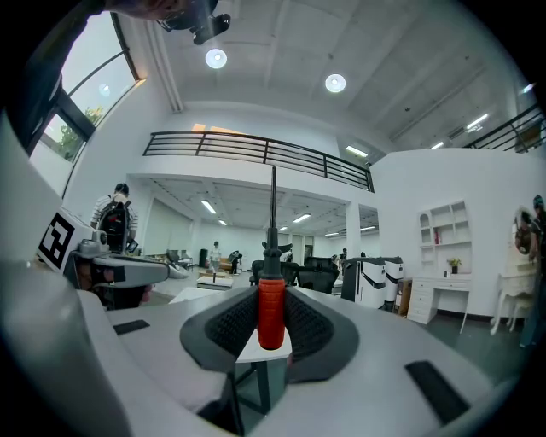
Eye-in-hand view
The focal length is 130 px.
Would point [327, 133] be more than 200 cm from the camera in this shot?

Yes.

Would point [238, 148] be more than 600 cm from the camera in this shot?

No.

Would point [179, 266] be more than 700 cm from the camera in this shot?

No.

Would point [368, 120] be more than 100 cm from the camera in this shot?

Yes.

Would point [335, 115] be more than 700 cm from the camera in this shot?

No.

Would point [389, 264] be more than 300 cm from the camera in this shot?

No.

